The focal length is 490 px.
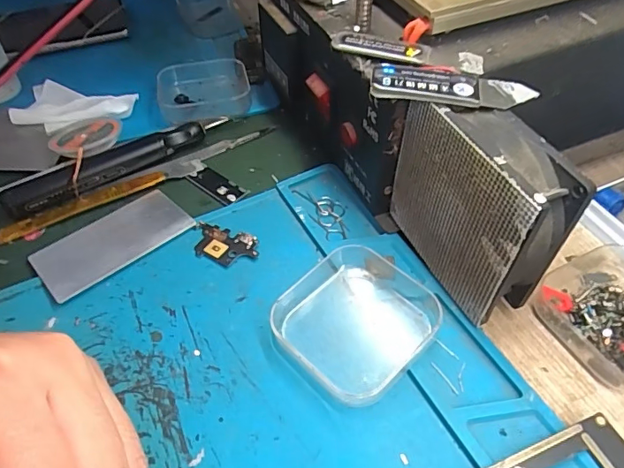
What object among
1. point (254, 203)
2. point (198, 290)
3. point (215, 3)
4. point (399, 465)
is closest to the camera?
point (399, 465)

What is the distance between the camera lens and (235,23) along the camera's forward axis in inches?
16.90

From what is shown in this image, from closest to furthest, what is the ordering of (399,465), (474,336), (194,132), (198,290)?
1. (399,465)
2. (474,336)
3. (198,290)
4. (194,132)

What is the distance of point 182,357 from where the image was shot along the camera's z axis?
226 millimetres

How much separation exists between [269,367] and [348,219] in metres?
0.099

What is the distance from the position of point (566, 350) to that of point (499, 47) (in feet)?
0.480

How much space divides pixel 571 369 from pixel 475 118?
0.122 meters

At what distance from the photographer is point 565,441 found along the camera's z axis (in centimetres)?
19.1

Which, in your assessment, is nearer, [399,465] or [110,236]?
[399,465]

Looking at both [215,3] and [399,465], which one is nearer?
[399,465]

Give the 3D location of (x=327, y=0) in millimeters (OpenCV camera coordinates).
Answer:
(8, -124, 262)

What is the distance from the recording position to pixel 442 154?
20.8 cm

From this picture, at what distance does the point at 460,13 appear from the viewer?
0.737 ft

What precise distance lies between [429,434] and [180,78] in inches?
11.67

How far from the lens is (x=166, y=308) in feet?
0.800

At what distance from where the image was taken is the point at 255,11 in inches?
16.91

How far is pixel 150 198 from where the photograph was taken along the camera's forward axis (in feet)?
0.974

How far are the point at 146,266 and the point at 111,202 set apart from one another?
5.8cm

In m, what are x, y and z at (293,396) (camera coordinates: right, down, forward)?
(-0.008, 0.070, 0.213)

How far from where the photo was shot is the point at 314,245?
0.267m

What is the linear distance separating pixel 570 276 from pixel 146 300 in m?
0.217

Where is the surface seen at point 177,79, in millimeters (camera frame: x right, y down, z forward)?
(-101, -116, 367)

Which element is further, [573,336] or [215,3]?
[215,3]
